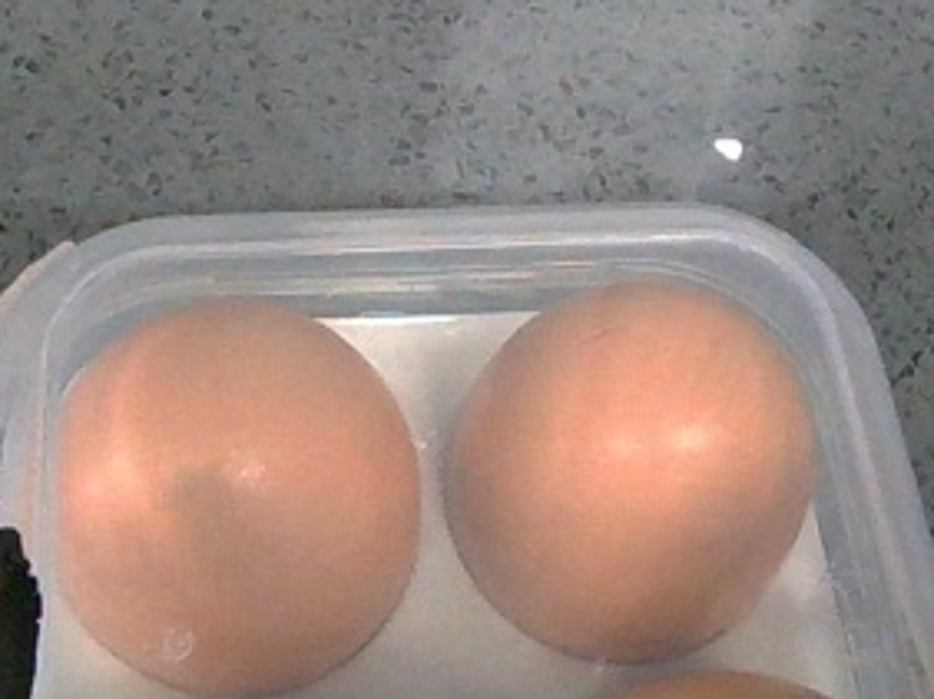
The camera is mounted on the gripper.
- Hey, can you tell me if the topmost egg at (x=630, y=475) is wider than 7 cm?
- No.
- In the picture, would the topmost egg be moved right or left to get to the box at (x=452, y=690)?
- Left.
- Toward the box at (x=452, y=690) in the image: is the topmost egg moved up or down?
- Down.
